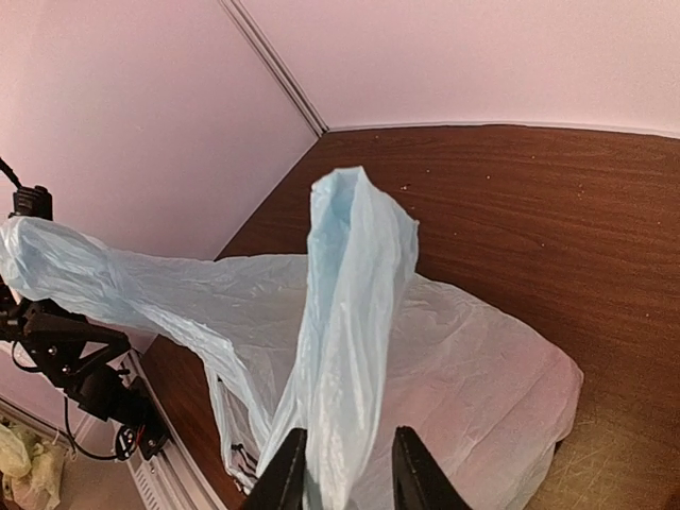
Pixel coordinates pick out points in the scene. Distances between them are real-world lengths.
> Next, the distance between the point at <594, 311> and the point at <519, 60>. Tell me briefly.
Approximately 15.5 in.
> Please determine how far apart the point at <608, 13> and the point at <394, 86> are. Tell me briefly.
~17.1 in
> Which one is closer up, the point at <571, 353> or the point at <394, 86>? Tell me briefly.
The point at <571, 353> is closest.
